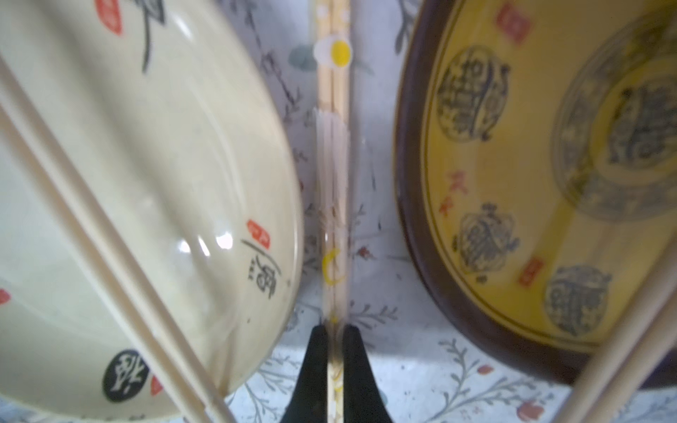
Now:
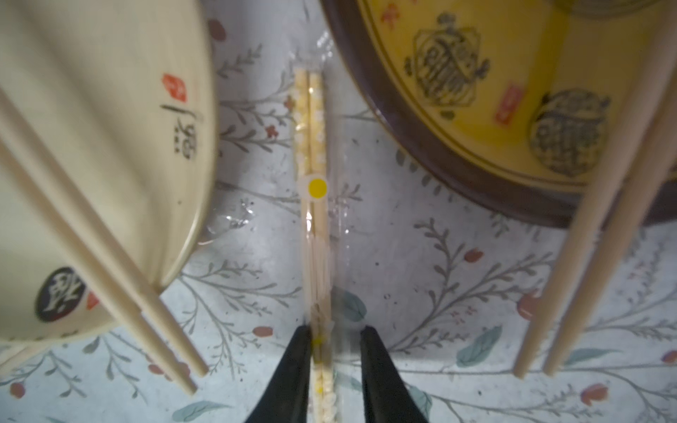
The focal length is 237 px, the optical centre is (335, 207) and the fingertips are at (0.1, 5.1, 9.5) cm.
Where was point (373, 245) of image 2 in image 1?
[402, 354]
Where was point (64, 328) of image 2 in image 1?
[131, 410]
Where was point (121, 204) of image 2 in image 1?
[190, 304]
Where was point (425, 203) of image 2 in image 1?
[450, 327]
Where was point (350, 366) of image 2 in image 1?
out of view
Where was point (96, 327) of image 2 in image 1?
[162, 415]
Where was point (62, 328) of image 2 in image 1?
[129, 410]
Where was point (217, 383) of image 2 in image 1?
out of view
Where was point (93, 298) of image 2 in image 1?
[157, 383]
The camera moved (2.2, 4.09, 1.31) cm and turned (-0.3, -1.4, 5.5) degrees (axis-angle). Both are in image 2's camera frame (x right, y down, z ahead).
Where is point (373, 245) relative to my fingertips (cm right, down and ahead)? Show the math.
Same point in image 1: (402, 354)
Lens distortion: small, but non-square pixels can throw off triangulation
Estimated depth ≈ 8.6 cm
Right of the camera = (x - centre x) · depth / focal length = (373 - 335) · 8.6 / 237 = 1.4 cm
Down from the camera = (y - centre y) · depth / focal length = (245 - 207) · 8.6 / 237 = 1.4 cm
Offset = (right, down, depth) - fingertips = (1.4, 1.4, 8.6) - (0.1, 5.1, 9.5) = (1.3, -3.7, -0.9) cm
Is that point where the fingertips would close? no
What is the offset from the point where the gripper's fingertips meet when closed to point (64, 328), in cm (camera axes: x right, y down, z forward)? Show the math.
Same point in image 1: (131, 410)
Lens distortion: small
Corrected for the turn = (131, 410) rotated by (0.3, 1.4, -5.5) degrees = (161, 422)
Disparity in x = 161 - 64 = 97 px
Pixels from centre = 161 - 335 = -174 px
Depth = (focal length · move right - pixels from centre · move ahead) / disparity = (237 · 2.2 - (-174) · 1.31) / 97 = (521.4 - (-227.94)) / 97 = 749.34 / 97 = 7.7 cm
Right of the camera ≈ -8.9 cm
Down from the camera ≈ 3.7 cm
Offset = (right, down, depth) - fingertips = (-8.9, 3.7, 7.7) - (0.1, 5.1, 9.5) = (-9.0, -1.4, -1.8) cm
Is that point where the fingertips would close? no
